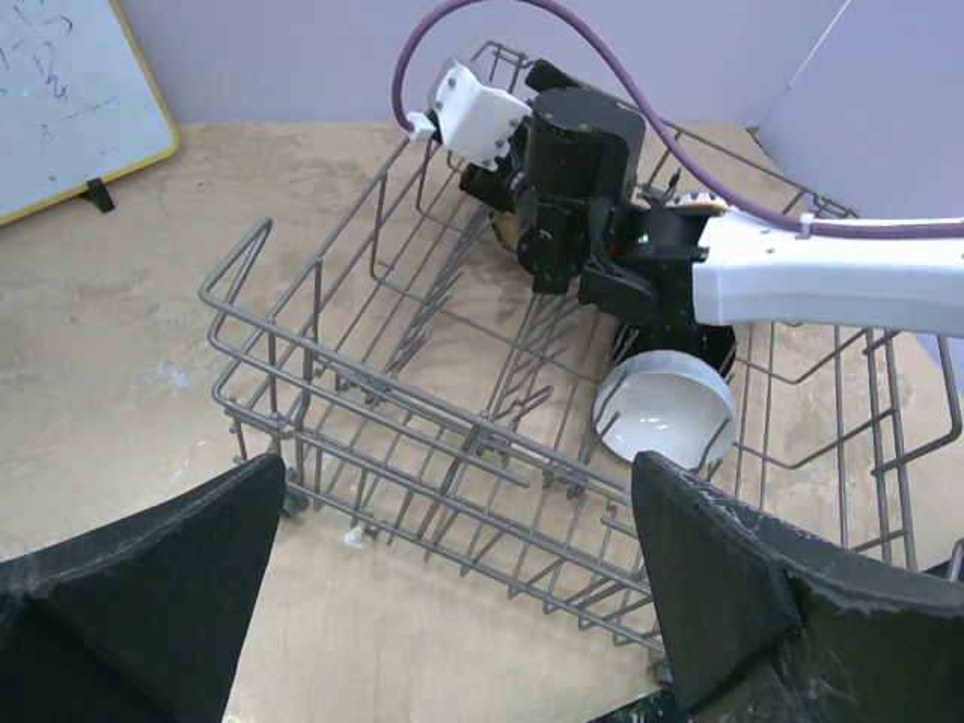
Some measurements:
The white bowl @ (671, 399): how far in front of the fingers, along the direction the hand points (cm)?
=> 23.4
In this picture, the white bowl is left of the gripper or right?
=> right
